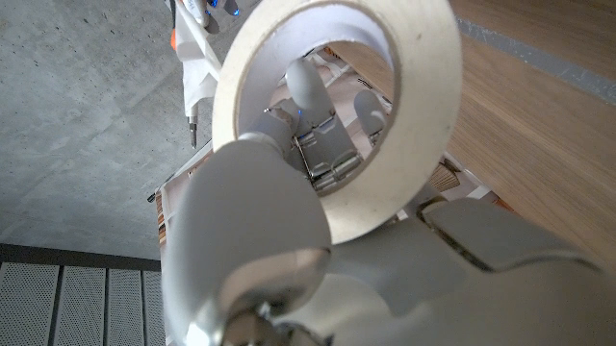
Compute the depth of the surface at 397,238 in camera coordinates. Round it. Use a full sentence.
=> The estimated depth of the surface at 397,238 from the camera is 7 centimeters.
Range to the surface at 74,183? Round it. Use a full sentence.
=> The z-distance from the camera to the surface at 74,183 is 89 centimeters.
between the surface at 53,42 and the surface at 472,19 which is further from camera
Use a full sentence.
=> Checking the surface at 53,42 against the surface at 472,19, the farther from the camera turns out to be the surface at 53,42.
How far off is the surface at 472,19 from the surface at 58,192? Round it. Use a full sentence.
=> A straight line from the surface at 58,192 to the surface at 472,19 would be 140 centimeters long.
